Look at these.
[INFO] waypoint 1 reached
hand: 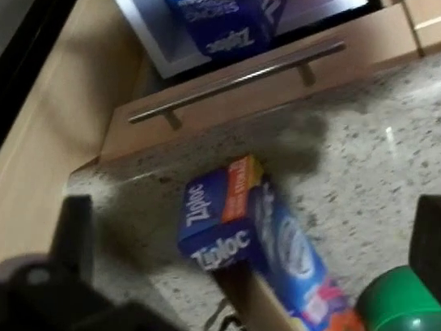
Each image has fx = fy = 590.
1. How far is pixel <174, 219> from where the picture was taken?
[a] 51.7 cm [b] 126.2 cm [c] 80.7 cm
a
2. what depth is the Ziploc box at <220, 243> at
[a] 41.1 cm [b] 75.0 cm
a
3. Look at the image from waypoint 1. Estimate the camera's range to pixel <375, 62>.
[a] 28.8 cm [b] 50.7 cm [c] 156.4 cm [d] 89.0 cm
b
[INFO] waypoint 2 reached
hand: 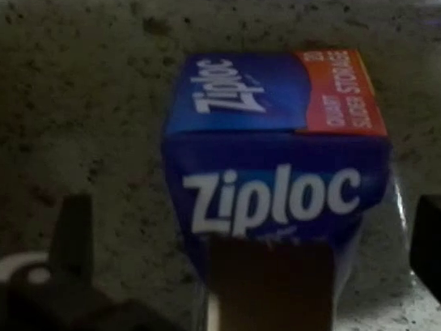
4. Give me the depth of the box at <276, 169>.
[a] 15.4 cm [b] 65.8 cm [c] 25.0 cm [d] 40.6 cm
a
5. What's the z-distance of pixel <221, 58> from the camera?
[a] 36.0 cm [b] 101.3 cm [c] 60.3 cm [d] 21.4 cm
d
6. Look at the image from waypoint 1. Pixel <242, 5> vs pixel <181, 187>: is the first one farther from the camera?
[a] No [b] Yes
b
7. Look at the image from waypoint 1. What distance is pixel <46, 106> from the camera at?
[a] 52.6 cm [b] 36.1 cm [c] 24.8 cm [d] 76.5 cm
a
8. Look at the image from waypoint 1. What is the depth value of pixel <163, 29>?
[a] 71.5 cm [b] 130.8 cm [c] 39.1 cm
a
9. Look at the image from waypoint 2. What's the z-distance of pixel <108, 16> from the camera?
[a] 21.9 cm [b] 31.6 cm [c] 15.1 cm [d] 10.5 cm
a
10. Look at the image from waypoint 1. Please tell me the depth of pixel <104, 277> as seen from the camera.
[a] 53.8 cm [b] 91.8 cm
a
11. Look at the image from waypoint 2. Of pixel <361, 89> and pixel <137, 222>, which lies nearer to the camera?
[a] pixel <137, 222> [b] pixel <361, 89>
b
